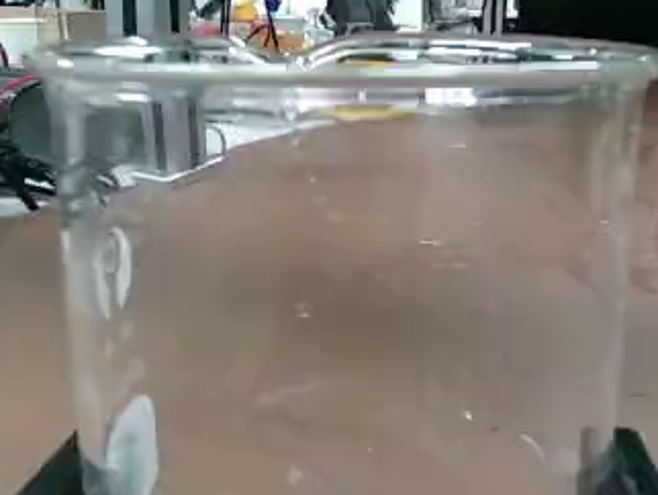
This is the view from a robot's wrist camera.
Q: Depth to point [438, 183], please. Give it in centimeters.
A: 14.7
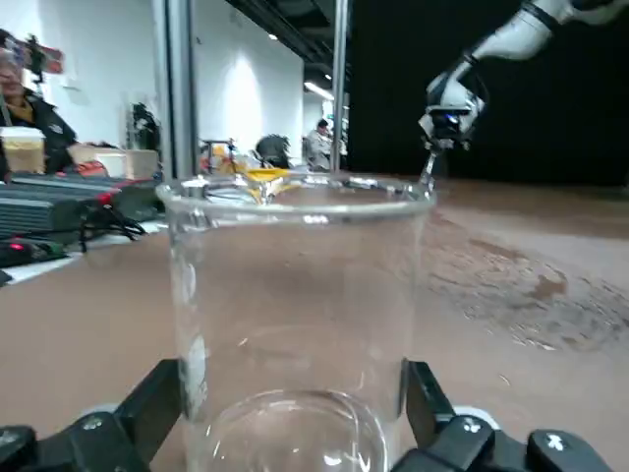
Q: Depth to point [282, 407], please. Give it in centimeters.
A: 17.1
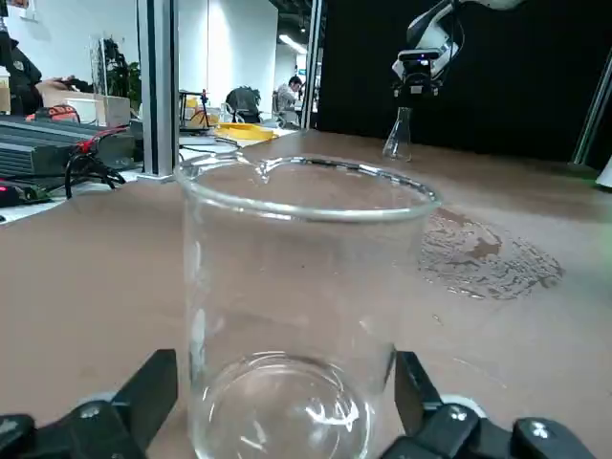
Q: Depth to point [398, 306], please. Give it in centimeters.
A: 21.1
